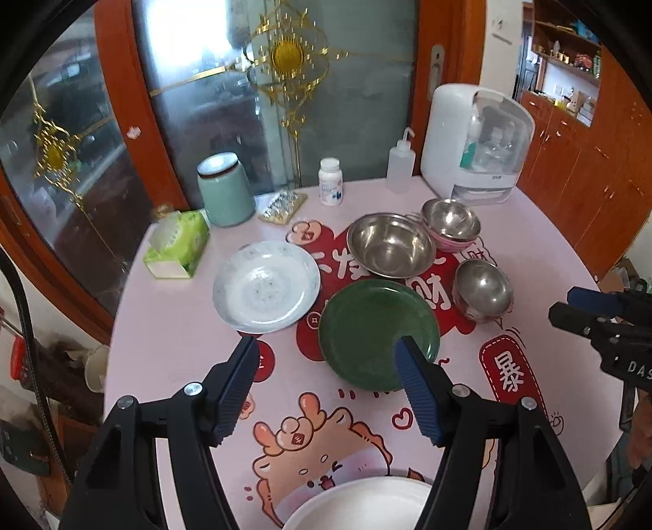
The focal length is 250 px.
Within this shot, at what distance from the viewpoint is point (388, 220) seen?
1.467ft

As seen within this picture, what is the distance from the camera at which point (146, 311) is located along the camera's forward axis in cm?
39.0

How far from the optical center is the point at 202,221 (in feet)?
1.539

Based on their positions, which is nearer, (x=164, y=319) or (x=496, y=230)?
(x=164, y=319)

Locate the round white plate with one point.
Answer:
(359, 506)

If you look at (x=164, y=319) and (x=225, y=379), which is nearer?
(x=225, y=379)

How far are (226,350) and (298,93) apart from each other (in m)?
0.521

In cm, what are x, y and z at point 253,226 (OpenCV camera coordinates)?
(-15.0, -10.7, 51.4)

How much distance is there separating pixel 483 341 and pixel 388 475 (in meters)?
0.252

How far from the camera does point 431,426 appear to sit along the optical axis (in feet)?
0.220

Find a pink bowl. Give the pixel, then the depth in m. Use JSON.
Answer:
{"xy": [450, 223], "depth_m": 0.448}

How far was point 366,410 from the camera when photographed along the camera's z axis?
0.292 meters

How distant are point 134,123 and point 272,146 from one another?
1.119 ft

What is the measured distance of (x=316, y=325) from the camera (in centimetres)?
37.2

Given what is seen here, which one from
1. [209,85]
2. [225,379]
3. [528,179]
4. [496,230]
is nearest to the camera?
[225,379]

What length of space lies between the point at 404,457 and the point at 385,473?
0.108ft

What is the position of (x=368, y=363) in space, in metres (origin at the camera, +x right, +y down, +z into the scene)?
(0.061, 0.120, 0.328)

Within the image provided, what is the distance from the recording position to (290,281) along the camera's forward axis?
41.2 centimetres

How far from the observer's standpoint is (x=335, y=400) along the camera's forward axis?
302 millimetres
